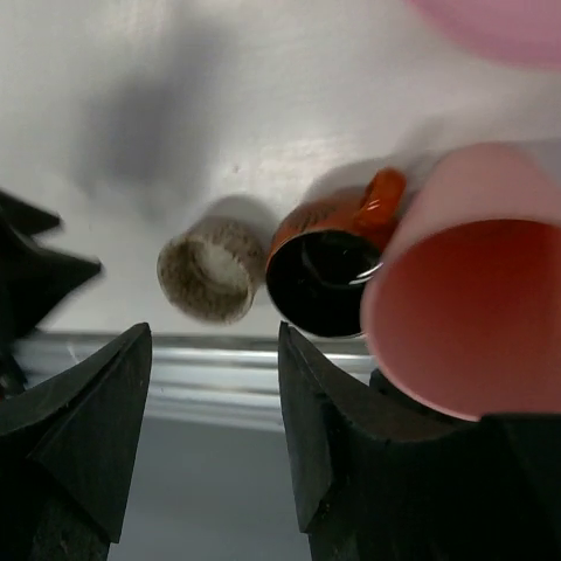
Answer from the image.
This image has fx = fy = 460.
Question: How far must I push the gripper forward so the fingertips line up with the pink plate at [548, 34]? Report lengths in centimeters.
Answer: 13.0

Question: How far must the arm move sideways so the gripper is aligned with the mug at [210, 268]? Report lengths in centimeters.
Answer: left by 0.9

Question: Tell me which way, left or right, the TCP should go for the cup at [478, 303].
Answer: right

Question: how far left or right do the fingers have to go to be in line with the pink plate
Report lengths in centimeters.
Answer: right by 14.5

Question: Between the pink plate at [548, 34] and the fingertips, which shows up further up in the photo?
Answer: the pink plate at [548, 34]

